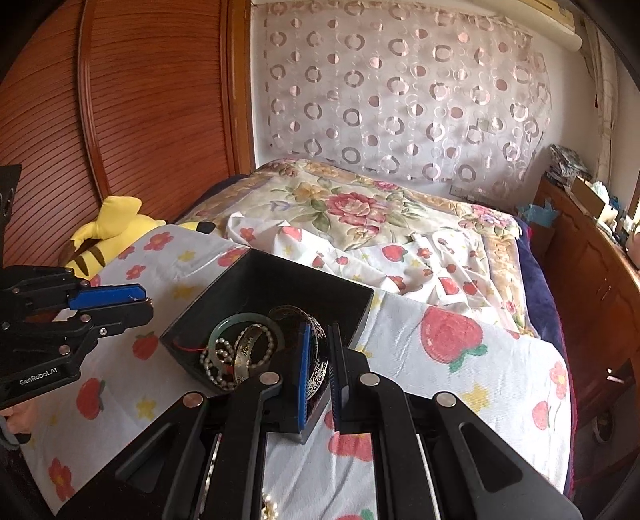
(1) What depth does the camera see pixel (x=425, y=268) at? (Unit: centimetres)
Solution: 68.0cm
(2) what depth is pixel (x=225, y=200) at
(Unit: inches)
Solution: 36.9in
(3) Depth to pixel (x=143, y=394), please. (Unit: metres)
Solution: 0.168m
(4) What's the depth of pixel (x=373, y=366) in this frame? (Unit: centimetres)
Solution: 20.7cm
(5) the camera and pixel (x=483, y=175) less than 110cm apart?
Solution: nope
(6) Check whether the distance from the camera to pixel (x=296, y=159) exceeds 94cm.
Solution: yep
